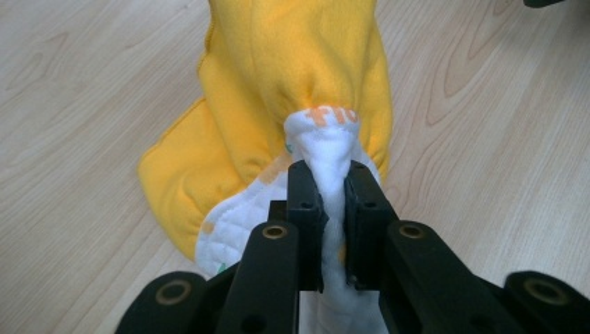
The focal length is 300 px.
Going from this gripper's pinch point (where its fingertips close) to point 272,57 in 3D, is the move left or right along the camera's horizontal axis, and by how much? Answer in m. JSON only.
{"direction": "left", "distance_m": 0.017}

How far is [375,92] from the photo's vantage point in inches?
5.62

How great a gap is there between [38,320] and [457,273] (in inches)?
9.02

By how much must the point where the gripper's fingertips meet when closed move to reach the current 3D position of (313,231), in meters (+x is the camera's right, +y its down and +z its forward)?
(-0.005, 0.010, -0.034)

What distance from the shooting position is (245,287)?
0.055 metres

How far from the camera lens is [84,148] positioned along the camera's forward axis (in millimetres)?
208

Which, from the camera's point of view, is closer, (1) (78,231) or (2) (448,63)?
(1) (78,231)

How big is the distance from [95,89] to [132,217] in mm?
103

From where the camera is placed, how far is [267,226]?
0.075 meters

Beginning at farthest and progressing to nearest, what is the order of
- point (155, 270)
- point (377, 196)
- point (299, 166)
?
point (155, 270) → point (299, 166) → point (377, 196)

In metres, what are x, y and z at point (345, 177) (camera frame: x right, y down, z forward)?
(0.017, 0.003, 0.096)

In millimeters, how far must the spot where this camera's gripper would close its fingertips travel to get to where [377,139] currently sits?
56

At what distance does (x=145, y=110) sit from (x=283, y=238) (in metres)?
0.189

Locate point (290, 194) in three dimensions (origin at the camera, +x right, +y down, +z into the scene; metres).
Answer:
(-0.001, 0.008, 0.084)

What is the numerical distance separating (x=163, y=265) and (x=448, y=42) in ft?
0.853

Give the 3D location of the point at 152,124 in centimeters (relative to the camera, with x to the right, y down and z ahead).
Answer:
(-10.0, -3.0, 21.3)

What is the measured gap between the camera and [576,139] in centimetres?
21.0

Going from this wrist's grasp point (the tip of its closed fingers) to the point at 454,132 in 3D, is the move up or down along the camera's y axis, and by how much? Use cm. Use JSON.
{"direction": "up", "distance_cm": 3.0}

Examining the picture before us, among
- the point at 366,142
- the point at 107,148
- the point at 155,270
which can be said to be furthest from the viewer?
the point at 107,148

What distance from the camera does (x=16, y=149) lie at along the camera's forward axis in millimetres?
208

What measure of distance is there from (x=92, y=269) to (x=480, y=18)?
0.334 m

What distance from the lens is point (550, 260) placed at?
187mm

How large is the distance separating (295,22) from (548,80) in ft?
0.758

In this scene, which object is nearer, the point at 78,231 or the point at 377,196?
the point at 377,196

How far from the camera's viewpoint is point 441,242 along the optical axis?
67 mm

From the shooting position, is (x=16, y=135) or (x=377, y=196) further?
(x=16, y=135)

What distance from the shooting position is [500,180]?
0.201 metres
